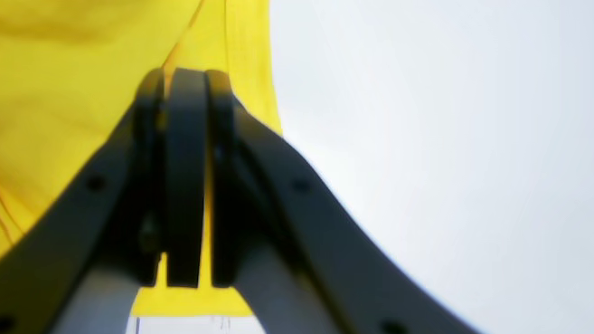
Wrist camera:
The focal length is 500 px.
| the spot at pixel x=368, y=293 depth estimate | 6.6 cm |
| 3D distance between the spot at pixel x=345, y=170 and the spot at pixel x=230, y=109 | 10.2 cm |
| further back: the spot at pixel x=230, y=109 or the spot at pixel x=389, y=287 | The spot at pixel x=230, y=109 |
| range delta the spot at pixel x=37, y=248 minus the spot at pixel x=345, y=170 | -13.1 cm |
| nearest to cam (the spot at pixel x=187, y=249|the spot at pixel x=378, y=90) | The spot at pixel x=187, y=249 |
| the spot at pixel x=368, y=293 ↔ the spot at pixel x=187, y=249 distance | 3.5 cm |
